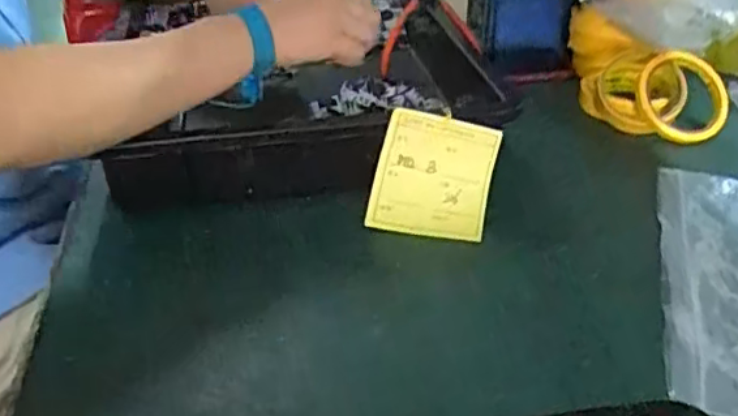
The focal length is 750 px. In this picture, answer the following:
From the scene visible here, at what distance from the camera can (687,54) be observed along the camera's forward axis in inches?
31.16

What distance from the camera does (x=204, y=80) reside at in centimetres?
61.8

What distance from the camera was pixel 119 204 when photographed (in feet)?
2.09

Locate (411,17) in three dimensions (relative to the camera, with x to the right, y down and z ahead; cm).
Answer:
(5.5, -24.9, 98.2)

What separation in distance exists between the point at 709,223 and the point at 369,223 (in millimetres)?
283

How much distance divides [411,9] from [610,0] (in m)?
0.25

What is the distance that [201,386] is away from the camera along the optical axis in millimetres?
475

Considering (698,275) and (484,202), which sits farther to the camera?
(484,202)

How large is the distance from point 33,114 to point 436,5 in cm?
57.8

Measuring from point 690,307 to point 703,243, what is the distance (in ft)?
0.32

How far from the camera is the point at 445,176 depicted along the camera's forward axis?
64.0 centimetres

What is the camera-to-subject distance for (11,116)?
1.804ft

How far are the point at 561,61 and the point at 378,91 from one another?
1.171 ft

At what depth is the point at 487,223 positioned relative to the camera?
0.63 m

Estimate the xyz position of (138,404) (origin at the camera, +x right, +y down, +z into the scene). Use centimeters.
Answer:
(-14.8, 12.6, 47.6)

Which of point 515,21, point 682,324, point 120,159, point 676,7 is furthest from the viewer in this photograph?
point 515,21

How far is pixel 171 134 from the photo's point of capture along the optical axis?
0.60 meters

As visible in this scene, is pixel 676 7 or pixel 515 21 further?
pixel 515 21

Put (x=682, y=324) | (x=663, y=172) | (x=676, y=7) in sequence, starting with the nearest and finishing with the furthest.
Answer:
(x=682, y=324)
(x=663, y=172)
(x=676, y=7)

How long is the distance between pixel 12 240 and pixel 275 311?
0.31 metres

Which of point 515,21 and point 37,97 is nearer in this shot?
point 37,97

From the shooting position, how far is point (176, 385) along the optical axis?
481mm

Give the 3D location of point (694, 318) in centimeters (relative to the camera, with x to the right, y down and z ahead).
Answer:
(21.8, 7.4, 50.3)
